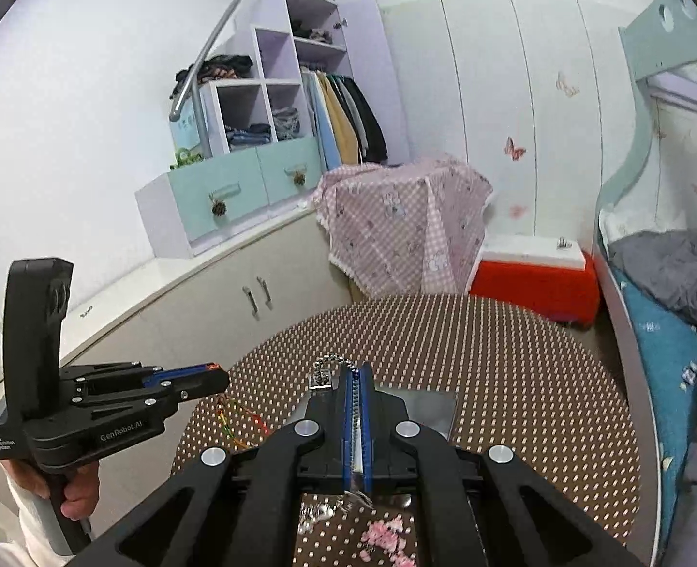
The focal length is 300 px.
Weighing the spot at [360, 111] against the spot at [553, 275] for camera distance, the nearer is the spot at [553, 275].
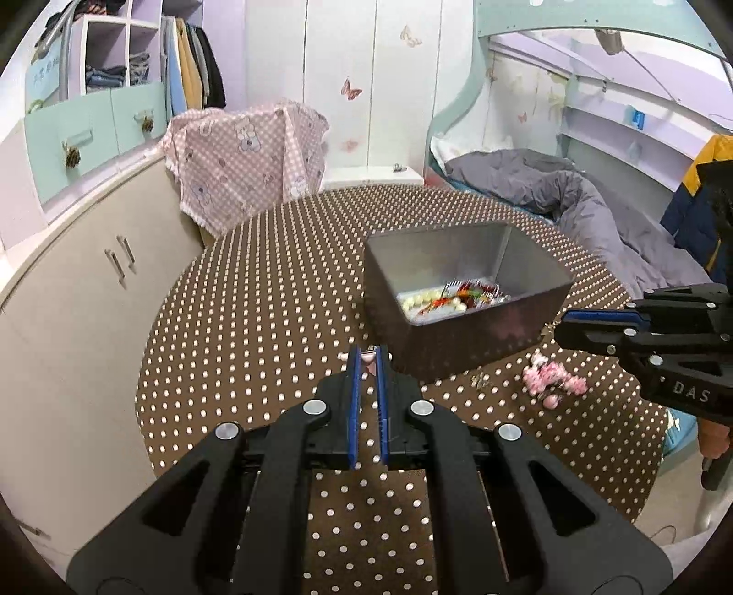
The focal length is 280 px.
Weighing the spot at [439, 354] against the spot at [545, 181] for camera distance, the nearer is the spot at [439, 354].
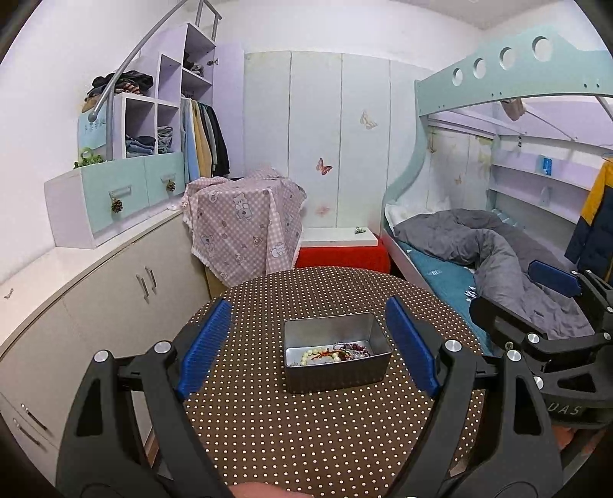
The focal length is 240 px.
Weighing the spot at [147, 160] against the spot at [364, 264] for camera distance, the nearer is the spot at [147, 160].
